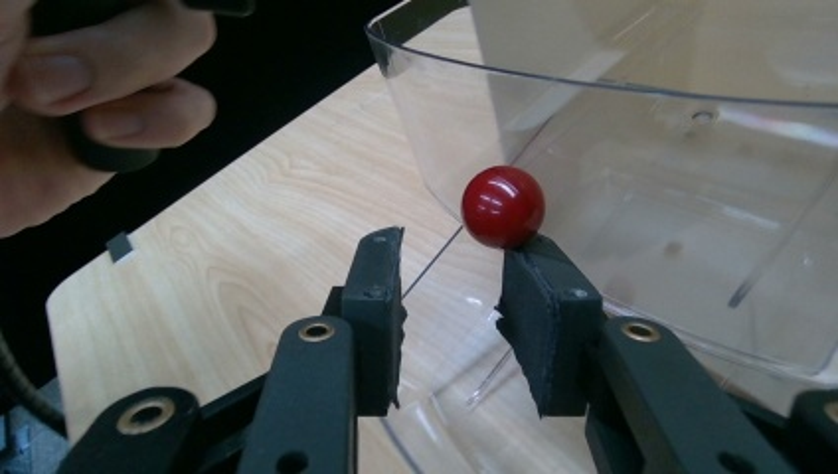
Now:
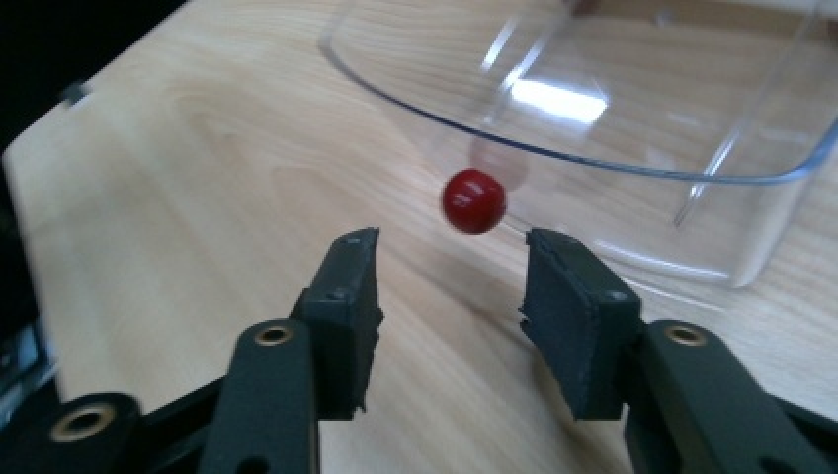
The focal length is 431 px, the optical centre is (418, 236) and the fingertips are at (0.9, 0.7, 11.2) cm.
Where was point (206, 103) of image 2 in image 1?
[249, 297]
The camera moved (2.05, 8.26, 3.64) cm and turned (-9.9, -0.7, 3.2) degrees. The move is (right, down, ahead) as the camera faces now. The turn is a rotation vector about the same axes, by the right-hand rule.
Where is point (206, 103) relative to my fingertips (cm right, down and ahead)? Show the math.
Match in image 1: (249, 297)
Lens distortion: small
Without the rotation = (249, 297) rotated by (9.9, 0.7, -3.2) degrees = (258, 231)
Shift in y = 231 − 103 = 128 px
Pixels from centre = 231 − 236 = -5 px
Depth = (focal length × move down − pixels from centre × move ahead) / shift = (431 × 8.26 − (-5) × 3.64) / 128 = (3560.06 − (-18.2)) / 128 = 3578.26 / 128 = 28.0 cm
Right of the camera = (x − centre x) × depth / focal length = (206 − 418) × 28.0 / 431 = -13.8 cm
Down from the camera = (y − centre y) × depth / focal length = (103 − 236) × 28.0 / 431 = -8.6 cm
From the fingertips = (right, down, depth) − fingertips = (-13.8, -8.6, 28.0) − (0.9, 0.7, 11.2) = (-14.7, -9.3, 16.8) cm
Between the fingers? no
